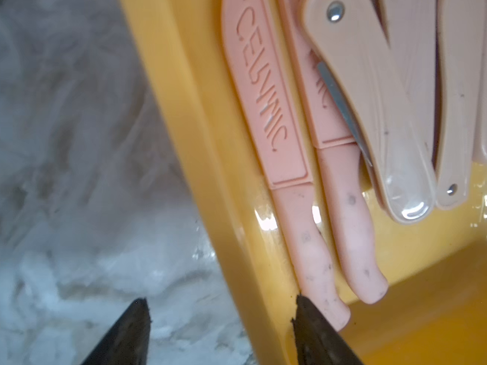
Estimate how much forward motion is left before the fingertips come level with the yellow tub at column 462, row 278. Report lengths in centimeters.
4.6

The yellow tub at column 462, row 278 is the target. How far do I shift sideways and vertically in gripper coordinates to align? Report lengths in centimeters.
right: 14.7 / down: 3.7

